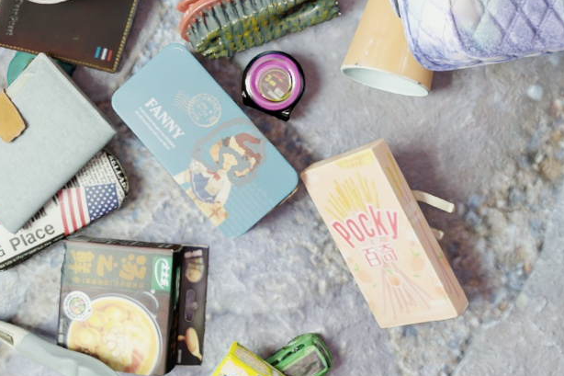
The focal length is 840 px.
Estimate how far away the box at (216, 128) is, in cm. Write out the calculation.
Opposite edges: (141, 67), (269, 213)
Physical size ≈ 17.2 cm
Size in the image = √((269 - 141)² + (213 - 67)²) = 194 px
Distance = focal length · physical size / size in the image = 840 · 17.2 / 194 = 74.5 cm
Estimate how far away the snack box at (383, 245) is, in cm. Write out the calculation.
Opposite edges: (353, 149), (445, 319)
Physical size ≈ 16.4 cm
Size in the image = √((445 - 353)² + (319 - 149)²) = 193 px
Distance = focal length · physical size / size in the image = 840 · 16.4 / 193 = 71.4 cm
